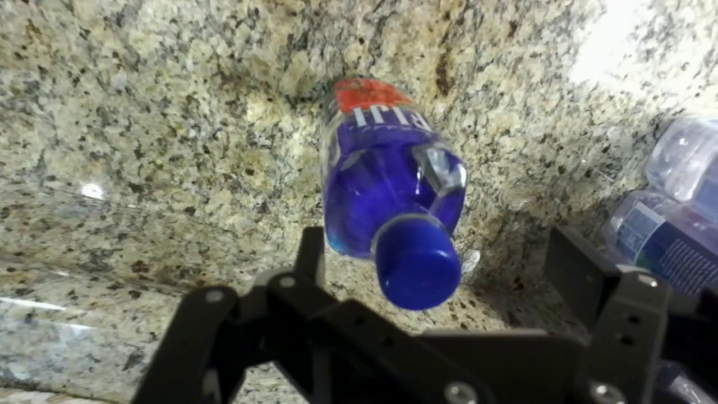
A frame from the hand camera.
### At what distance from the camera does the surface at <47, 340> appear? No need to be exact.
About 22 cm

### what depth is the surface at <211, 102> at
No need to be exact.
About 28 cm

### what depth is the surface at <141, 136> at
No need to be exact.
About 29 cm

